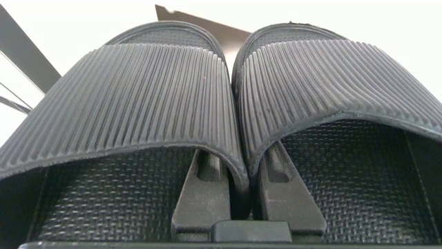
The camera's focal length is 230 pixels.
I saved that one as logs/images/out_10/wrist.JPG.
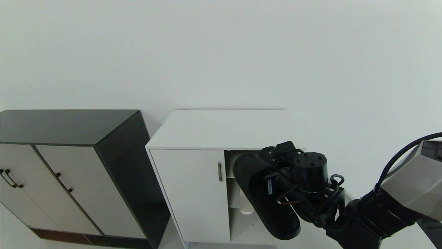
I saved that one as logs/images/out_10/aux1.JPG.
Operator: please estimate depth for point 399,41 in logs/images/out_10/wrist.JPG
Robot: 43.0 centimetres
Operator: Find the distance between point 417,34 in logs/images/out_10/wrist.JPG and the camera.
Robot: 41.5 centimetres
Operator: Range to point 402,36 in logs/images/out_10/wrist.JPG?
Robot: 42.4 centimetres
